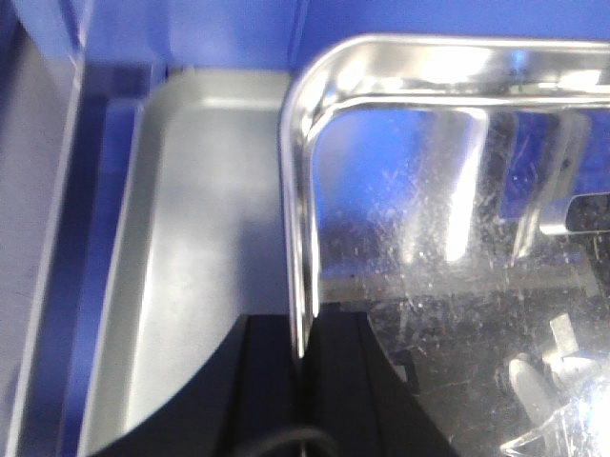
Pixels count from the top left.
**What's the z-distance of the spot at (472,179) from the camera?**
174 millimetres.

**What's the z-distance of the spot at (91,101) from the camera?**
232 millimetres.

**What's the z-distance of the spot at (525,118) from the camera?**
185 millimetres.

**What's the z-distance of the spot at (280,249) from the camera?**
225 millimetres.

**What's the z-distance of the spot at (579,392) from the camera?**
157 millimetres.

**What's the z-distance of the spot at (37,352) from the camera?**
174 millimetres.

